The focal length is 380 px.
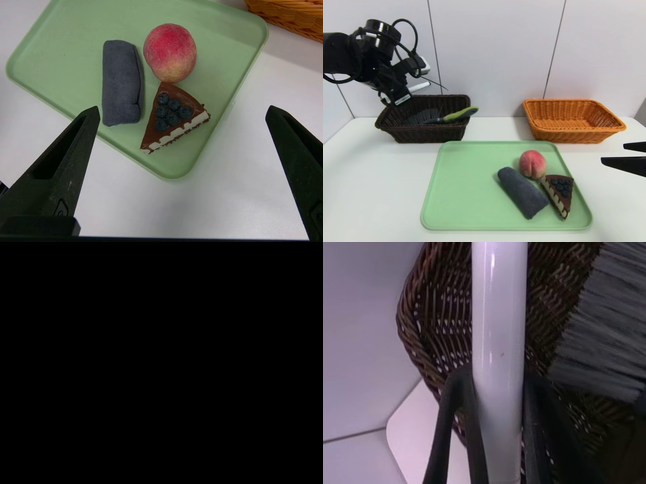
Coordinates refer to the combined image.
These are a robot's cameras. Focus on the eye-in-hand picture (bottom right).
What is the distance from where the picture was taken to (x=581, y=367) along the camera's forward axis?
0.758 feet

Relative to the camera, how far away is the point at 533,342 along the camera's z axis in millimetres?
316

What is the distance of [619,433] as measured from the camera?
25.7 cm

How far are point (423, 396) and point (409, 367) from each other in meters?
0.052

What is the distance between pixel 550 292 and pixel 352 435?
1.002 ft

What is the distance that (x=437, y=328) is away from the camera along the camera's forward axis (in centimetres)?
27.8

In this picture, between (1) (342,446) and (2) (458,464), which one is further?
(1) (342,446)

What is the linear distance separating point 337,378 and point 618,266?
255mm

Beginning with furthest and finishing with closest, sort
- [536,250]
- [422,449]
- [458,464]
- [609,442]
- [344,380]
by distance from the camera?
[422,449] → [458,464] → [344,380] → [536,250] → [609,442]

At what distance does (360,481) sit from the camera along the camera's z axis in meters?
0.430

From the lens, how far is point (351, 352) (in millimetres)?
319

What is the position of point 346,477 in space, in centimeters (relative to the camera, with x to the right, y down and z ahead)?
(-16.1, 13.4, 42.3)

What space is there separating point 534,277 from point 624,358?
118 millimetres

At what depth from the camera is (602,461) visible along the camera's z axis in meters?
0.239

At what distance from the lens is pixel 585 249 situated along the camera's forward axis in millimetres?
287

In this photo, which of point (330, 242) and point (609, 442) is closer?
point (330, 242)

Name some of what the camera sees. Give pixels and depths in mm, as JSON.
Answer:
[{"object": "white pen", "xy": [499, 327], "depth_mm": 139}]

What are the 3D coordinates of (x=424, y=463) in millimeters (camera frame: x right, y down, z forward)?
(-73, 122, 444)
